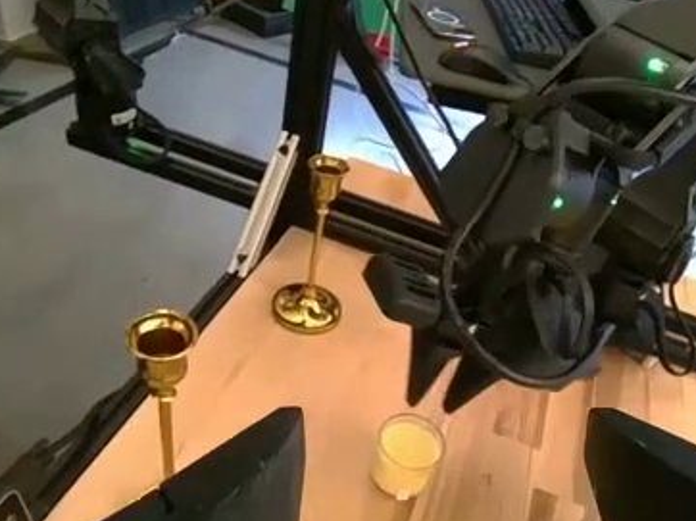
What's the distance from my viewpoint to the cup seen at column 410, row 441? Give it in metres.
0.47 metres
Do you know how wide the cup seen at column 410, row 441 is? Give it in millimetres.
47 millimetres
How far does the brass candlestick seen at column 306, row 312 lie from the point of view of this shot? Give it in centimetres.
59 centimetres
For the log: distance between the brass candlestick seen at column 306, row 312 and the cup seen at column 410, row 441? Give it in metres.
0.18 metres
